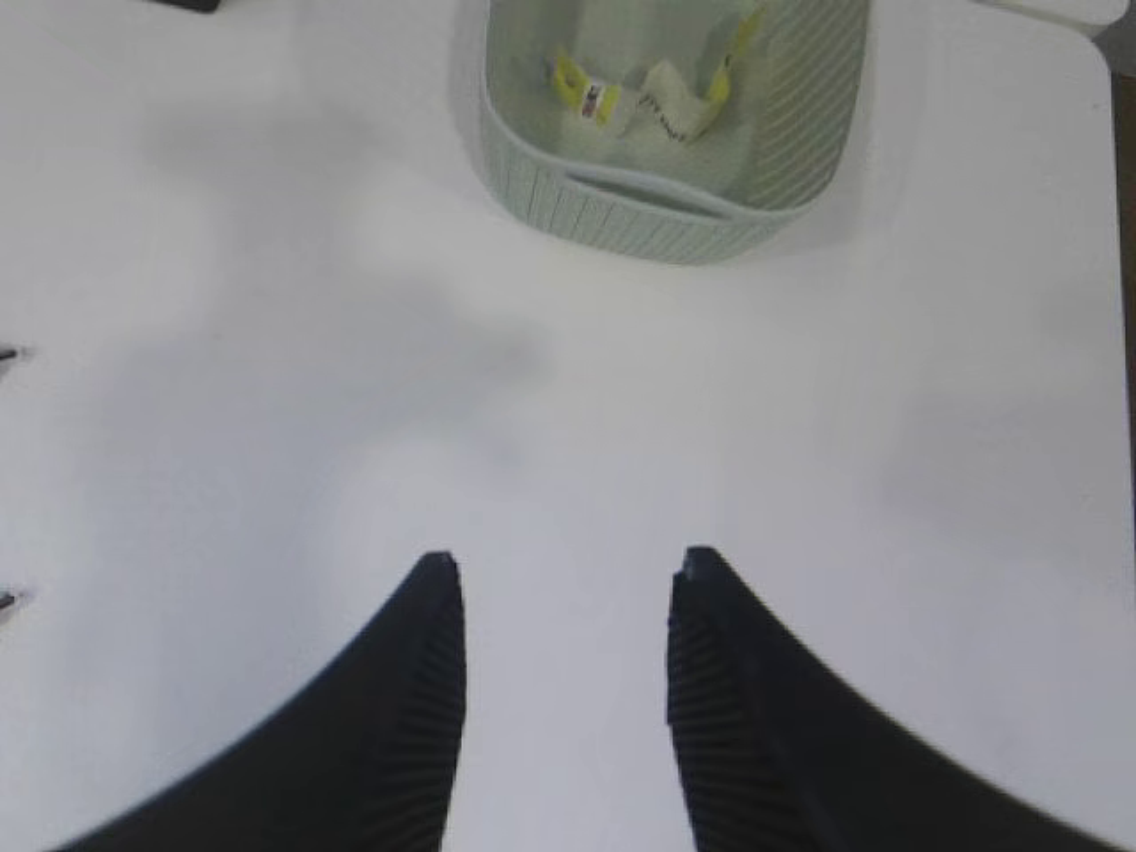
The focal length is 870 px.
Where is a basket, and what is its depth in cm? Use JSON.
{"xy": [641, 194], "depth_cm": 34.3}
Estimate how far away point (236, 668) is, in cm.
34.2
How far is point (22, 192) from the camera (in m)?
0.378
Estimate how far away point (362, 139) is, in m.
0.411
